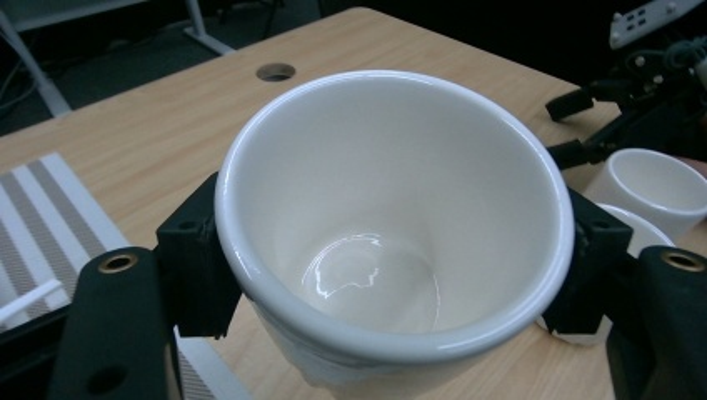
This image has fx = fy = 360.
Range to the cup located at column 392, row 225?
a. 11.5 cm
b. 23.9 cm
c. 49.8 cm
a. 11.5 cm

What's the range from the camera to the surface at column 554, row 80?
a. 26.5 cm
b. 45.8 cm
b. 45.8 cm

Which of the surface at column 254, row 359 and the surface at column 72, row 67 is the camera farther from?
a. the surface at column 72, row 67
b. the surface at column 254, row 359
a. the surface at column 72, row 67

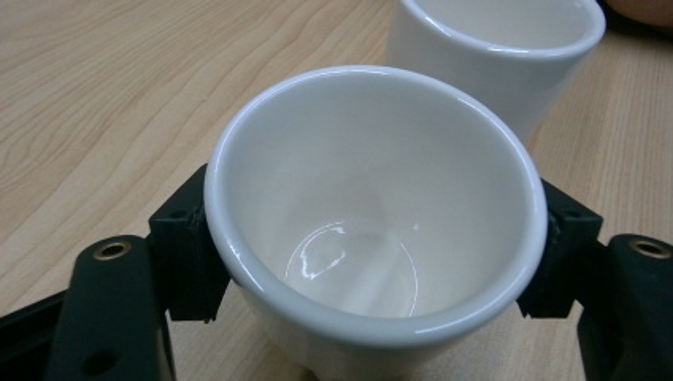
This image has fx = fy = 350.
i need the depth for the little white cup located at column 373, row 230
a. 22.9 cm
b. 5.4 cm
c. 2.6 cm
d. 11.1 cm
d. 11.1 cm

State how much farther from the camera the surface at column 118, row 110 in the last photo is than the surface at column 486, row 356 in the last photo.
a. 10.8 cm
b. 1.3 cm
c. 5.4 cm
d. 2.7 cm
c. 5.4 cm

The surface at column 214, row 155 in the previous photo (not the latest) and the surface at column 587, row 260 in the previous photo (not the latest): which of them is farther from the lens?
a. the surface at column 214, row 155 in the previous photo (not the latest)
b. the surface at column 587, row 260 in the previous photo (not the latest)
a. the surface at column 214, row 155 in the previous photo (not the latest)

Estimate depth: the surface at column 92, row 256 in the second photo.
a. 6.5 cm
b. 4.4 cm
a. 6.5 cm

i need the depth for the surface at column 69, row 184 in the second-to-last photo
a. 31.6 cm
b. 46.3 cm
a. 31.6 cm

